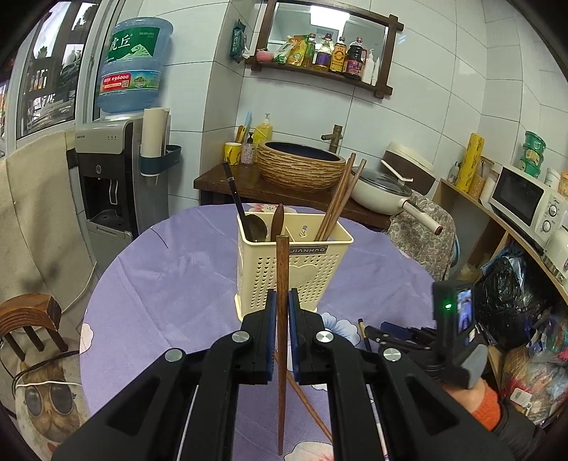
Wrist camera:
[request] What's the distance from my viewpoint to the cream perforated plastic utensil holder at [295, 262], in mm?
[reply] 261 mm
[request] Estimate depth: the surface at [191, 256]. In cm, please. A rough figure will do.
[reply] 40 cm
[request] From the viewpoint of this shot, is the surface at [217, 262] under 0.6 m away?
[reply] Yes
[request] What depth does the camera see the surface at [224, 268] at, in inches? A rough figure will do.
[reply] 16 in
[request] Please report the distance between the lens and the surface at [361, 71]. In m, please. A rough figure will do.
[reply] 0.76 m
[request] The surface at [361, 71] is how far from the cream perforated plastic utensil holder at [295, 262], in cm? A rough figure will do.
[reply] 104 cm
